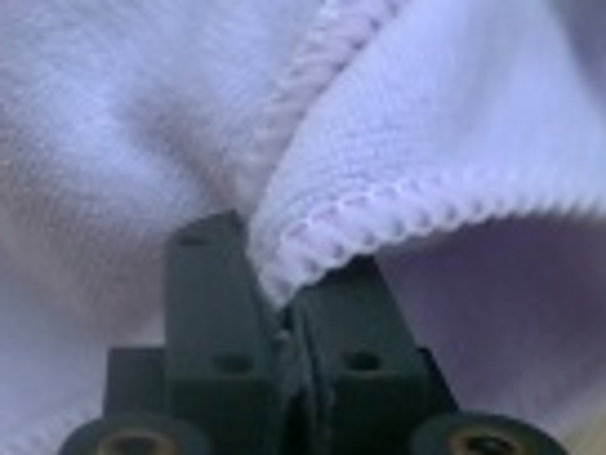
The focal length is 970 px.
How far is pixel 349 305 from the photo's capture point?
91 millimetres

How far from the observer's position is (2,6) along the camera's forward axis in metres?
0.13

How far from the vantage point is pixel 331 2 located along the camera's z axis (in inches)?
4.50

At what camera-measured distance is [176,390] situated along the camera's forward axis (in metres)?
0.08

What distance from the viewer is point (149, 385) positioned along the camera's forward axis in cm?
8.6

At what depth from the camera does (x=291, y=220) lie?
0.10 m

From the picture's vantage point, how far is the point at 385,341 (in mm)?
85

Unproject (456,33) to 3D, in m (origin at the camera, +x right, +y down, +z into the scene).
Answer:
(0.016, -0.021, 0.106)

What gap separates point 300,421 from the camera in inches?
3.44

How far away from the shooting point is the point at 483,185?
0.10 m
